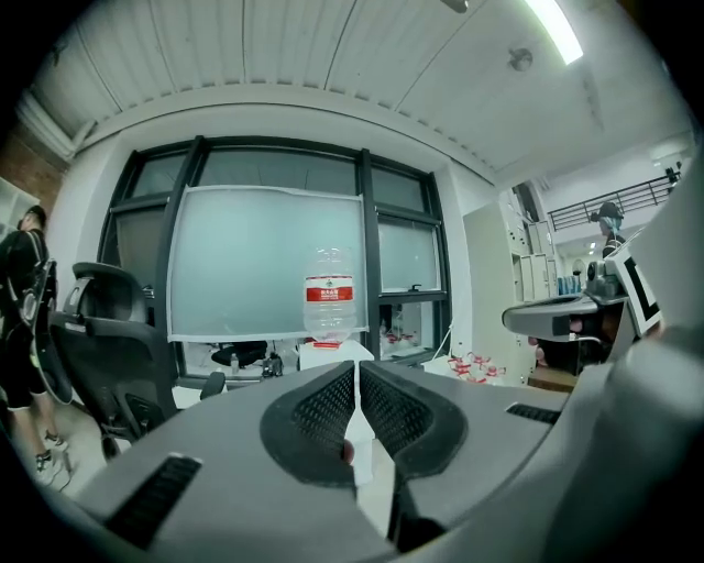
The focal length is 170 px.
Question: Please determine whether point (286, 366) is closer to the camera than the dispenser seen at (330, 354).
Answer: No.

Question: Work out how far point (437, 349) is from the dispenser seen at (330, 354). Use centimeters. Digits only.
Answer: 153.7

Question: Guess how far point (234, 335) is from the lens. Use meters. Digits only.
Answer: 1.018

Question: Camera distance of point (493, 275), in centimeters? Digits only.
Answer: 117.8

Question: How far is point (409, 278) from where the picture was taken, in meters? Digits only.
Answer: 1.551

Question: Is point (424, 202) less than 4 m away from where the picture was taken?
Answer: Yes.

